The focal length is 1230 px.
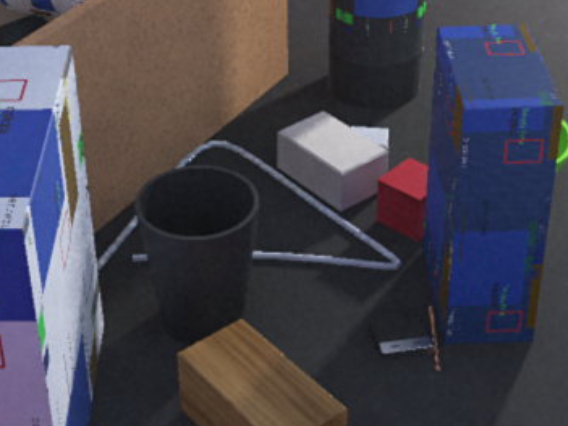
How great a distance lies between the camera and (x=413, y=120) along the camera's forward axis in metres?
0.983

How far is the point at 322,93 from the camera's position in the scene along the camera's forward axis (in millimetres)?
1017

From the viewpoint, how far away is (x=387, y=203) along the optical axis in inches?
33.99

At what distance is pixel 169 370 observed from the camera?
0.761 metres

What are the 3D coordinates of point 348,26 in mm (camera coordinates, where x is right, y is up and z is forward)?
(51, 145, 960)

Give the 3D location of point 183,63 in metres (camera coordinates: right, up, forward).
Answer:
(-0.073, 0.109, 0.897)

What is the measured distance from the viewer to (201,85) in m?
0.929

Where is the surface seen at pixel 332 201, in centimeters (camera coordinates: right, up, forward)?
(3.5, 0.8, 88.9)

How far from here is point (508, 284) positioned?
752mm

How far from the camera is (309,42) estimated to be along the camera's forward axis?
1085 millimetres

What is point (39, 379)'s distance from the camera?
1.937 ft

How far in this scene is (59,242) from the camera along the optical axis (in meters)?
0.627
